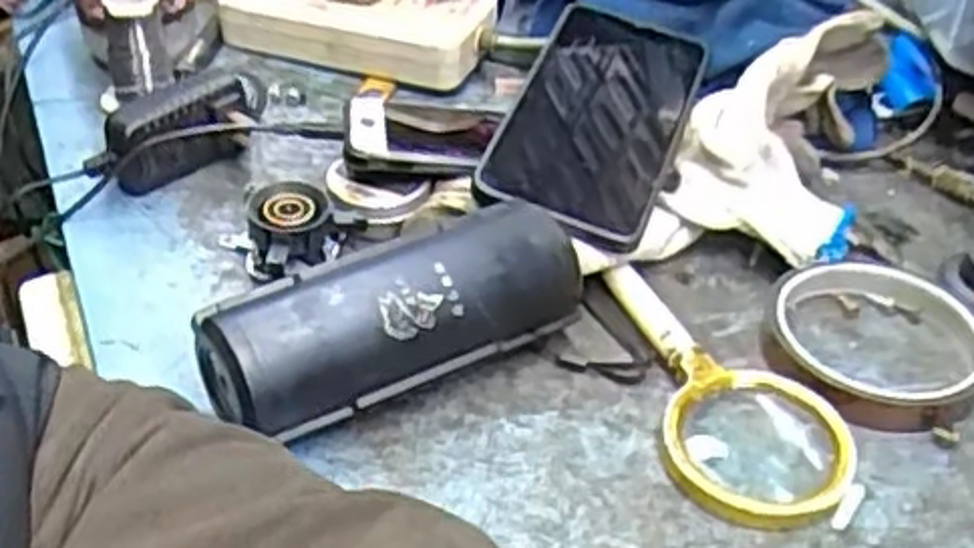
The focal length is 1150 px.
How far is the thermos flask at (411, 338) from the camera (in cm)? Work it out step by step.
Endpoints: (205, 392), (576, 253)
Real size ≈ 15.7 cm
Apparent size = sqrt((576 - 205)^2 + (392 - 253)^2) = 396 px
Distance = focal length * real size / apparent size = 1150 * 15.7 / 396 = 45.6 cm
